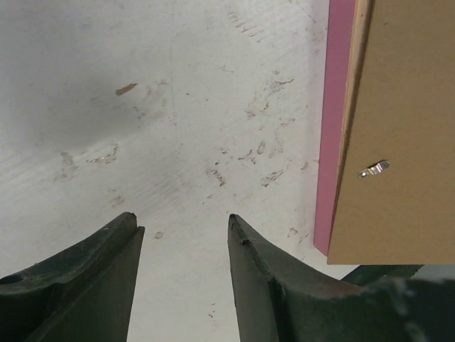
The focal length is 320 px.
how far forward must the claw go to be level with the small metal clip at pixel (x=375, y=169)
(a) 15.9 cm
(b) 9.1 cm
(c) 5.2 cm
(b)
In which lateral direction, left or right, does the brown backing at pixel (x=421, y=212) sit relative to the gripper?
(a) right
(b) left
(a)
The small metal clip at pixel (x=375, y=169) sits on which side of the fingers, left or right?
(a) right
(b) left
(a)
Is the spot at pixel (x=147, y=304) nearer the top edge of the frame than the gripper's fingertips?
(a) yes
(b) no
(b)
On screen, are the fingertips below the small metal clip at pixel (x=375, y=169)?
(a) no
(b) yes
(b)
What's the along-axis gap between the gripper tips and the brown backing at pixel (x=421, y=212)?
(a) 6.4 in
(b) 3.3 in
(b)
